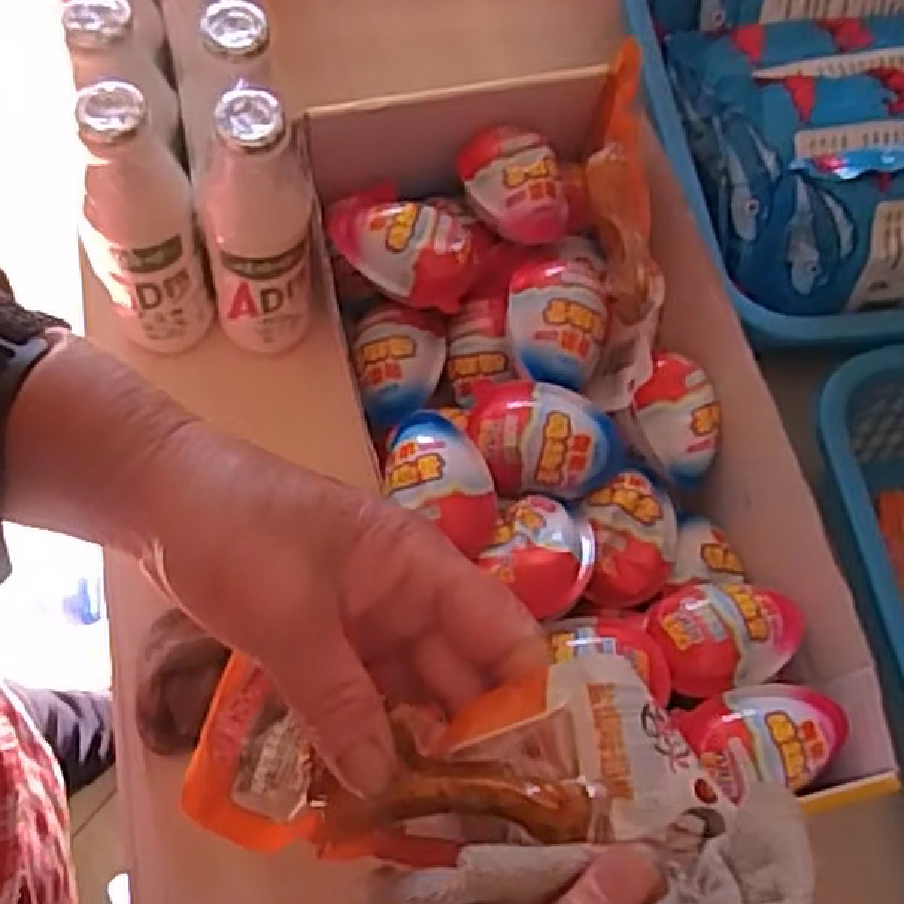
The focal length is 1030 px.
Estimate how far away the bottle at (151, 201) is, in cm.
48.7
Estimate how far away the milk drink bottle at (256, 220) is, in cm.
48.8
